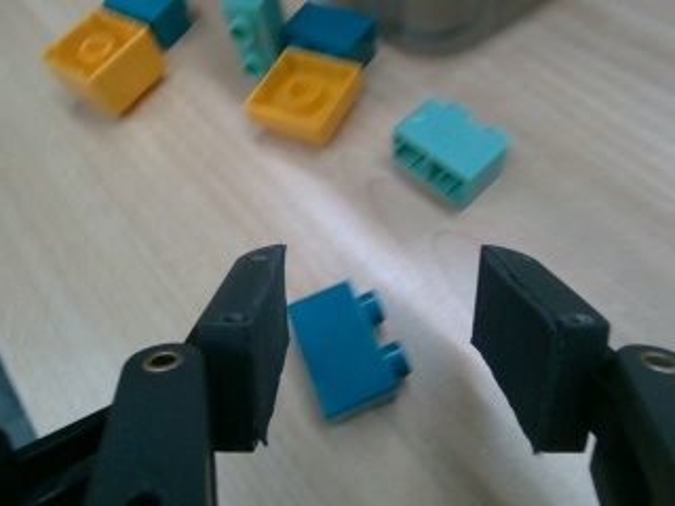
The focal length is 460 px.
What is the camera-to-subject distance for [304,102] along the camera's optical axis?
6.33 inches

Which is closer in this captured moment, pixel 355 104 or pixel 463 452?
pixel 463 452

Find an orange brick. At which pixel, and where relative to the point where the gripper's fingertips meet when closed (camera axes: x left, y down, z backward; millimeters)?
(306,95), offset (22, -64, -56)

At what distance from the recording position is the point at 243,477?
11.8 centimetres

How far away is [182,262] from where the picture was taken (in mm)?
151

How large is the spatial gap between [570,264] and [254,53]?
134 mm

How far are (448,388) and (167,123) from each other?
14.4 cm

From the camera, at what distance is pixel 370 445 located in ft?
0.386

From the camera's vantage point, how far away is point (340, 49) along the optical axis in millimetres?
167

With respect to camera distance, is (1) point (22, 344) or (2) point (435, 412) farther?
(1) point (22, 344)

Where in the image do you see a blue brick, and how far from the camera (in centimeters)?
[353,353], 11.4 centimeters

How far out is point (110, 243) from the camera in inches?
6.25

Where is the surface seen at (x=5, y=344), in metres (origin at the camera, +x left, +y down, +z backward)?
(0.106, 0.029, -0.146)

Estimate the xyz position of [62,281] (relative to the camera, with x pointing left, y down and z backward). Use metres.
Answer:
(0.092, 0.010, -0.154)

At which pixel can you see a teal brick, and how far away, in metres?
[448,148], 0.139 metres

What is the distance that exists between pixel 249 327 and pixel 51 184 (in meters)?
0.148

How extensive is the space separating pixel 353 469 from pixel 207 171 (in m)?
0.112

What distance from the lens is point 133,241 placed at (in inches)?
6.21

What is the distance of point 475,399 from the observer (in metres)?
0.119
